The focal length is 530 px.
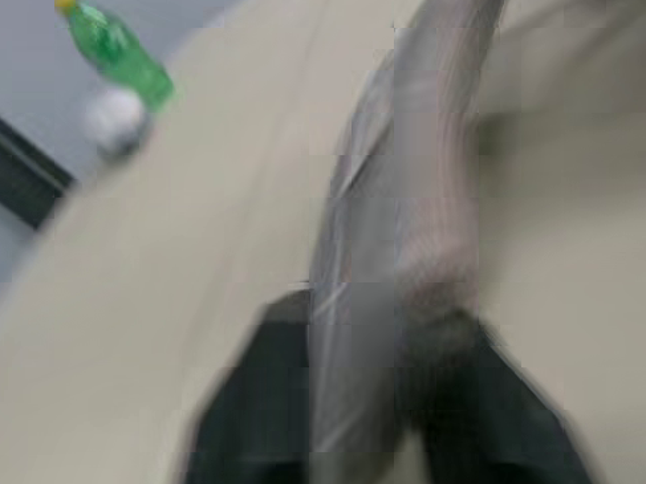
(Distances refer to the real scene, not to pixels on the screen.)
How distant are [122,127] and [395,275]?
557 millimetres

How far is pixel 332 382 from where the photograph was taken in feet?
0.213

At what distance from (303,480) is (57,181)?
846 mm

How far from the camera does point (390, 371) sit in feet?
0.201

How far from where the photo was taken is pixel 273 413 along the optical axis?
60 mm

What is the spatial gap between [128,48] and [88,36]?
0.051m

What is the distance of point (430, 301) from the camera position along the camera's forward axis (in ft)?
0.207

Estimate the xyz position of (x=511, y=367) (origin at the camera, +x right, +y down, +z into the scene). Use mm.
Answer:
(25, 17, 70)

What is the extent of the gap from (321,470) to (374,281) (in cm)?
2.4

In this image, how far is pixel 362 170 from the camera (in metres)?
0.085

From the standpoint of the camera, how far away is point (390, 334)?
6.2 cm

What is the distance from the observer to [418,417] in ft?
0.222

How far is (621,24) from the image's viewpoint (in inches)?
7.84

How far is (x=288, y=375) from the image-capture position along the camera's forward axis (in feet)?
0.214

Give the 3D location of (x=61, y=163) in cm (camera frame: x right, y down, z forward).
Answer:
(-41.3, -12.4, 81.4)

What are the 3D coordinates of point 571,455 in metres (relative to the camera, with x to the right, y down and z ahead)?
(0.031, 0.026, 0.063)
